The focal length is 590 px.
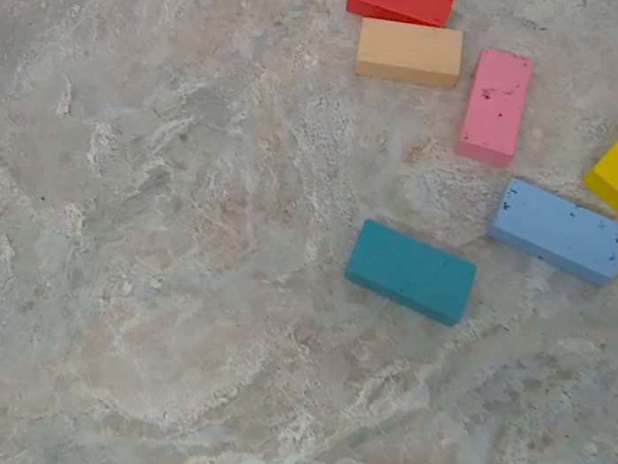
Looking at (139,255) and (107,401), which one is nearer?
(107,401)

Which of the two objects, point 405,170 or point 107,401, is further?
point 405,170

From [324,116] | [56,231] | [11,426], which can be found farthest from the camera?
[324,116]

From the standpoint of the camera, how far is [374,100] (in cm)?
35.5

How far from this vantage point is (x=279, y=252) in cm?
32.4

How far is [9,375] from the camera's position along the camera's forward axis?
0.985ft

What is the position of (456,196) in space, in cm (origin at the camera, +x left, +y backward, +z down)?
(-8.0, -33.7, -1.9)

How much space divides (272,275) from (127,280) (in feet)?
0.259

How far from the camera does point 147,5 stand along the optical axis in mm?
375

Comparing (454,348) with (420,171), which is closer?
(454,348)

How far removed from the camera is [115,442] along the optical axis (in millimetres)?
292

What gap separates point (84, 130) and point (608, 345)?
1.005 feet

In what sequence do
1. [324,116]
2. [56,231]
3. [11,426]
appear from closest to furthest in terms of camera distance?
[11,426], [56,231], [324,116]

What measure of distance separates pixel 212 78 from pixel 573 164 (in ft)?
0.703

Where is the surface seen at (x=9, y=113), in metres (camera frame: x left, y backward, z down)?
(0.186, -0.348, -0.069)

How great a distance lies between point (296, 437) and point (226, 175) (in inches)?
5.40

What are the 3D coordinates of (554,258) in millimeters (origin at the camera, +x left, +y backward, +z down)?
(-125, -318, 12)

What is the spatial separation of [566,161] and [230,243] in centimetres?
19.4

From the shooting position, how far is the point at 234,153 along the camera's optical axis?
0.342 meters

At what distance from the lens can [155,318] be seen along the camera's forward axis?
1.021ft

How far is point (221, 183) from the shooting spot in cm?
33.6

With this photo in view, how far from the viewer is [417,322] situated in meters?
0.314

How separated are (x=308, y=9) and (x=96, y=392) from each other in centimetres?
24.8
